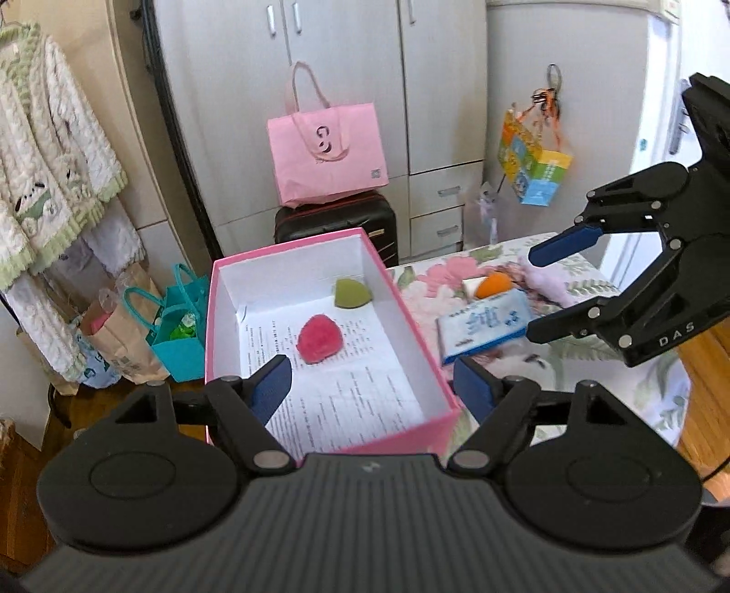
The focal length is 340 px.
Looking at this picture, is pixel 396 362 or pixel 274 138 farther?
pixel 274 138

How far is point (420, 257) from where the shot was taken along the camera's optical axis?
1451 mm

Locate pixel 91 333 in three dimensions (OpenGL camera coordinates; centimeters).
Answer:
(-91.8, -17.1, -84.1)

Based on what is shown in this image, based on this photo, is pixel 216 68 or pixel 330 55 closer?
pixel 216 68

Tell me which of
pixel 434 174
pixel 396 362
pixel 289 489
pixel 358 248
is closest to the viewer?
pixel 289 489

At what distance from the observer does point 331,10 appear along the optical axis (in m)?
0.738

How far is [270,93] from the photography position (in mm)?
840

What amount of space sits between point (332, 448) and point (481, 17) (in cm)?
128.9

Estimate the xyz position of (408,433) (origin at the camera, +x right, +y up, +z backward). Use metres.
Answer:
(0.030, -0.115, -0.238)

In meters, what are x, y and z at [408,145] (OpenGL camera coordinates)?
(0.134, 0.469, -1.103)

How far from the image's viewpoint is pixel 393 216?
988 millimetres

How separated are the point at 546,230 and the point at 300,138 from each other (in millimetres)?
823

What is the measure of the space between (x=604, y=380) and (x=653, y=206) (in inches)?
11.90

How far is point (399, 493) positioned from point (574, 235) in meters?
0.212

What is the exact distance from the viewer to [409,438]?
0.245 metres

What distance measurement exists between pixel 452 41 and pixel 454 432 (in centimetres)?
113.4

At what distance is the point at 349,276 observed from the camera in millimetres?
489

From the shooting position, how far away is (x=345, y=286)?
47.4 cm

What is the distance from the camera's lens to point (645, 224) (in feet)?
0.524

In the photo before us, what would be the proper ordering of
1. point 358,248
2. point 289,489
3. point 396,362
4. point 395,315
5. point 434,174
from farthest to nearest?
point 434,174 > point 358,248 > point 396,362 > point 395,315 > point 289,489

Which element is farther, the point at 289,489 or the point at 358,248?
the point at 358,248

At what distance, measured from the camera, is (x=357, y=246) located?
1.517 ft

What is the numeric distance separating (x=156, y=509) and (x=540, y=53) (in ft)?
3.864
